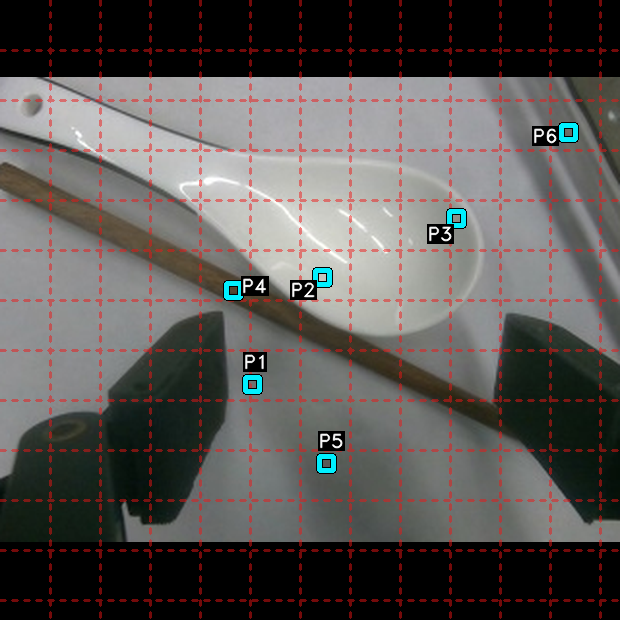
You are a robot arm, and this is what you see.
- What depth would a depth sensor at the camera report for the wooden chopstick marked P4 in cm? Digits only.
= 11.1
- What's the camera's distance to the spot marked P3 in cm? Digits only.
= 9.7
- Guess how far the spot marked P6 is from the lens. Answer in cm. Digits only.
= 12.0
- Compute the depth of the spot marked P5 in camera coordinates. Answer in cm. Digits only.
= 11.4
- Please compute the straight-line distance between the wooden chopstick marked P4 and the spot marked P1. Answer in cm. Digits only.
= 2.6
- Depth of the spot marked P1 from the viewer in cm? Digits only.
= 11.5
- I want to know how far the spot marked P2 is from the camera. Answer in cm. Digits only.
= 10.3
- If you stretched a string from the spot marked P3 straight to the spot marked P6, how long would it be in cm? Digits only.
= 5.6
